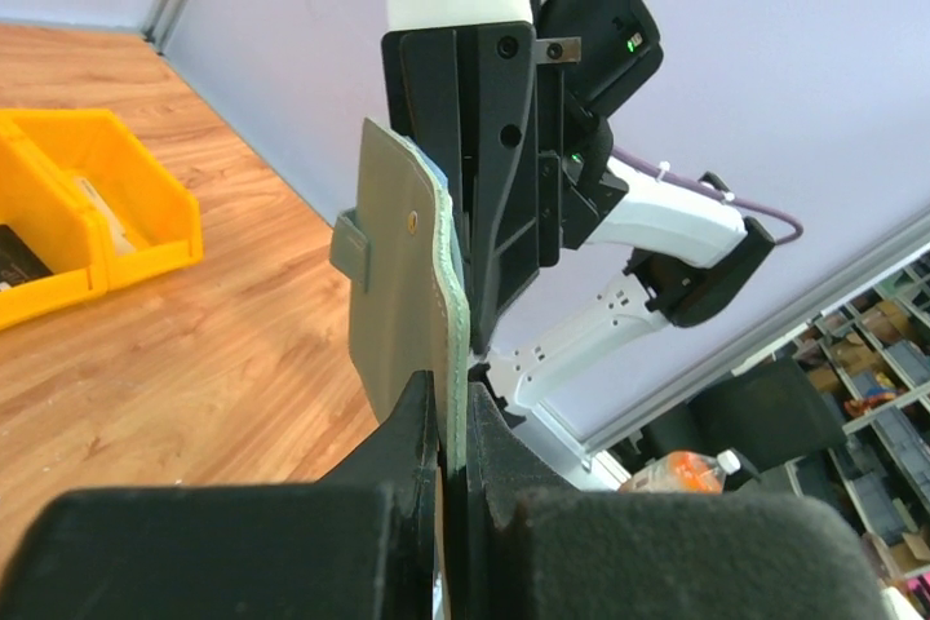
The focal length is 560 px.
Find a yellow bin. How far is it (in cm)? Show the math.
Position in the image: (145, 209)
Opposite edges: (67, 111), (169, 269)
Size in pixels = sqrt((169 - 67)^2 + (269 - 111)^2) = 188 px
Actual size ≈ 18.4 cm
Depth = focal length * actual size / size in pixels = 560 * 18.4 / 188 = 54.8 cm
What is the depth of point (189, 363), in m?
0.56
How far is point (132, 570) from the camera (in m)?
0.03
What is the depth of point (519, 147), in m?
0.20
